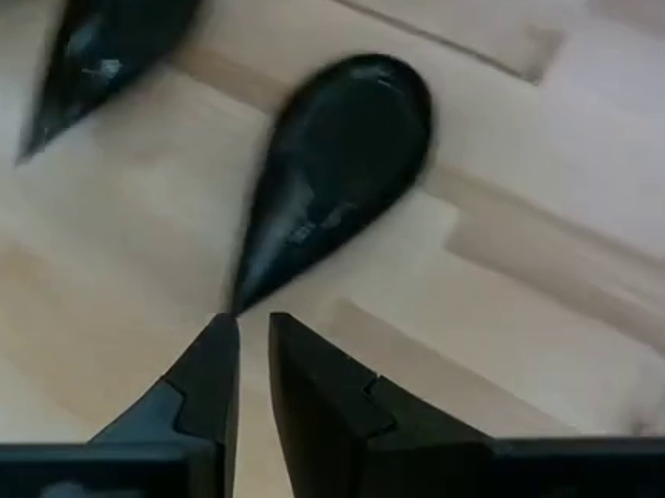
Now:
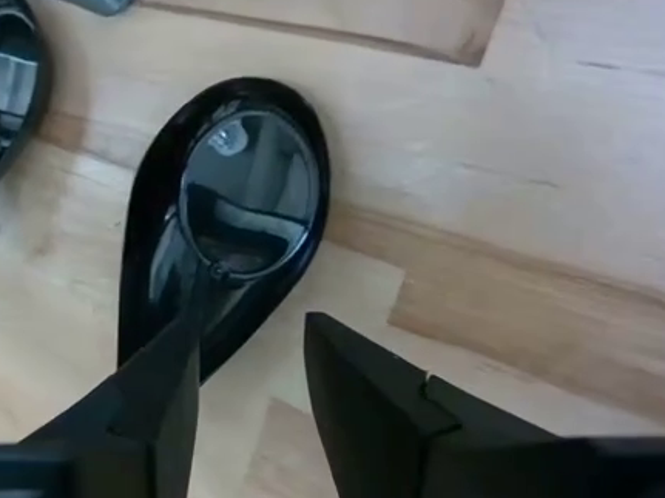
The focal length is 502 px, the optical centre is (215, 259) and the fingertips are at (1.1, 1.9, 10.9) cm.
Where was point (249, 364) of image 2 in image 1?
[323, 274]
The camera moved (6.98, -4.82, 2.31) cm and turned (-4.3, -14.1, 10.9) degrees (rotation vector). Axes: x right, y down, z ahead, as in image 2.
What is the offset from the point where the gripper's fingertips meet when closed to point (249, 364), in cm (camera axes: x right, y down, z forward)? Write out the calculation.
Same point in image 1: (323, 274)
Lens distortion: small
Corrected for the turn = (323, 274) rotated by (4.3, 14.1, -10.9) degrees = (459, 201)
Parallax in x = 459 - 249 = 210 px
Pixels from centre = 459 - 215 = 244 px
Depth = (focal length * move right - pixels from centre * move ahead) / parallax = (502 * 6.98 - 244 * 2.31) / 210 = (3503.96 - 563.64) / 210 = 2940.32 / 210 = 14.0 cm
Right of the camera = (x - centre x) * depth / focal length = (249 - 215) * 14.0 / 502 = 0.9 cm
Down from the camera = (y - centre y) * depth / focal length = (364 - 259) * 14.0 / 502 = 2.9 cm
Offset = (right, down, depth) - fingertips = (0.9, 2.9, 14.0) - (1.1, 1.9, 10.9) = (-0.2, 1.0, 3.1) cm
Between the fingers? no
